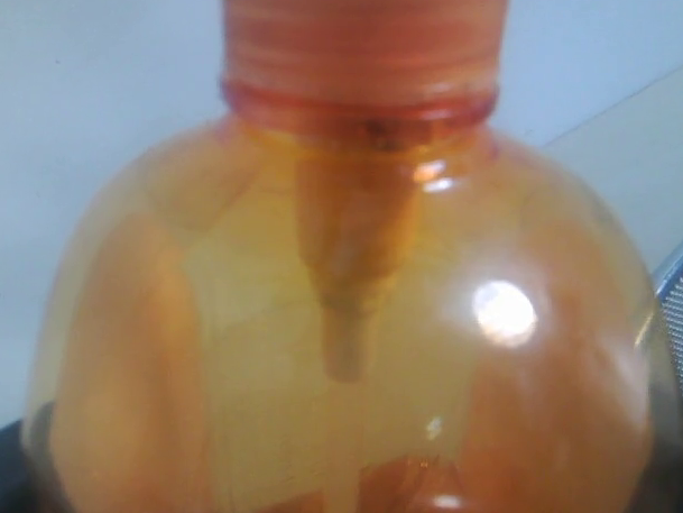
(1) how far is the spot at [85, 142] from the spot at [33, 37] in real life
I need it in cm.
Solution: 6.9 centimeters
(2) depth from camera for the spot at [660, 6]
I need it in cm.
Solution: 35.8 centimeters
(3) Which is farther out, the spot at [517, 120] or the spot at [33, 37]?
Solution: the spot at [517, 120]
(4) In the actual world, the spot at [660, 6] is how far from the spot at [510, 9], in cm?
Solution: 9.9 centimeters
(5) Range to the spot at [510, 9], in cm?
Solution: 35.3 centimeters
